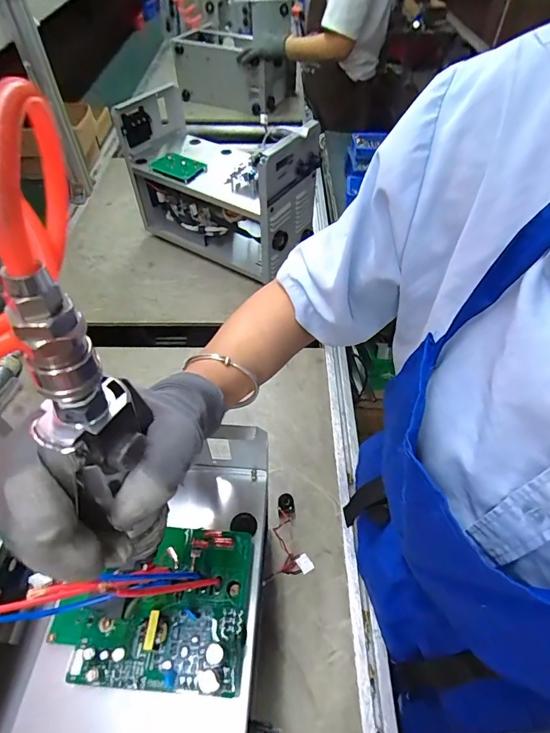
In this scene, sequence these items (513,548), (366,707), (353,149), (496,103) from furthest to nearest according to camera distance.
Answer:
(353,149), (366,707), (513,548), (496,103)

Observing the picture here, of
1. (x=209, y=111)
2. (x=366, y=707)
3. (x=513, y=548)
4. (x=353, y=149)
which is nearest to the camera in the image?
(x=513, y=548)

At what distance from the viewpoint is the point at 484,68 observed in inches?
8.41

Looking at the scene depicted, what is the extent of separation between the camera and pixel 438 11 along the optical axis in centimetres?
214.9

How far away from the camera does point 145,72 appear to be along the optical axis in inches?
69.07

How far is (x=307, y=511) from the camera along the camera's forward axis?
581mm

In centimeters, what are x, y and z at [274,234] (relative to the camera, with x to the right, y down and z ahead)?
(-0.1, -25.5, 77.7)

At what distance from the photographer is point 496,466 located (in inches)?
9.35

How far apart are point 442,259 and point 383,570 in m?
0.322

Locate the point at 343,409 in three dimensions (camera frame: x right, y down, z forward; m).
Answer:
(0.118, 0.074, 0.688)

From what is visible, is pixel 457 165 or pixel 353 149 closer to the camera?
pixel 457 165

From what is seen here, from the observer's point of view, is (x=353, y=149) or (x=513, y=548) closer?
(x=513, y=548)

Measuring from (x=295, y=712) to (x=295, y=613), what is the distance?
9.4 cm

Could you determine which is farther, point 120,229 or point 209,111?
point 209,111

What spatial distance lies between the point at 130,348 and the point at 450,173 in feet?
2.151

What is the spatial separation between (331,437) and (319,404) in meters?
0.064

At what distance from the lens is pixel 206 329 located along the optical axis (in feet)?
2.661

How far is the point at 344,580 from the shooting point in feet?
1.736

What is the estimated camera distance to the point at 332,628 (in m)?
0.497

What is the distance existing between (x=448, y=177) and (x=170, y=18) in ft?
7.471

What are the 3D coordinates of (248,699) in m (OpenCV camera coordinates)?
(-0.021, 0.269, 0.325)

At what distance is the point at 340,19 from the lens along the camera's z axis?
3.691ft

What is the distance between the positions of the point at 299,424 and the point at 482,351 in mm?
437
